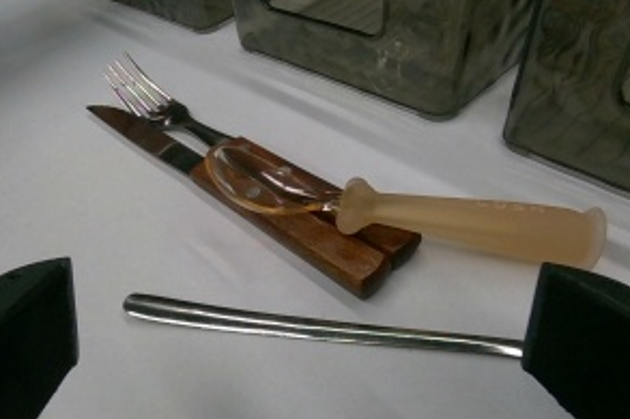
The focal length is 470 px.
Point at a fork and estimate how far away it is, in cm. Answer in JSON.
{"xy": [145, 97], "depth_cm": 27.2}
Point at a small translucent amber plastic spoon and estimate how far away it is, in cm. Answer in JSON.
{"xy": [519, 230], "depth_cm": 14.4}
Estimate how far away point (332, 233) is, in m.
0.16
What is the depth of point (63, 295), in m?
0.08
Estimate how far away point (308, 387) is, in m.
0.14
